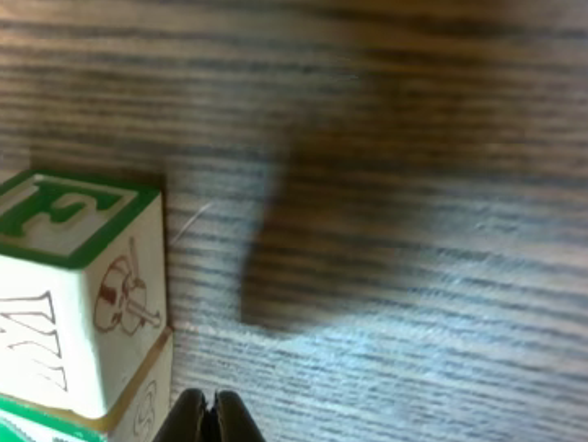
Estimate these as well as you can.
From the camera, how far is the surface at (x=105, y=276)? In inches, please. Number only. 3
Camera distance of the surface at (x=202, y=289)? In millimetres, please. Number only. 104
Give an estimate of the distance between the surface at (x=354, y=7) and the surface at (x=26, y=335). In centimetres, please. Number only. 7
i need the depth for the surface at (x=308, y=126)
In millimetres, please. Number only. 84
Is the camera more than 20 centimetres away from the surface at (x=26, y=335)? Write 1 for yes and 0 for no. 0
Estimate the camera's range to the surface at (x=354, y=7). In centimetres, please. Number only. 8
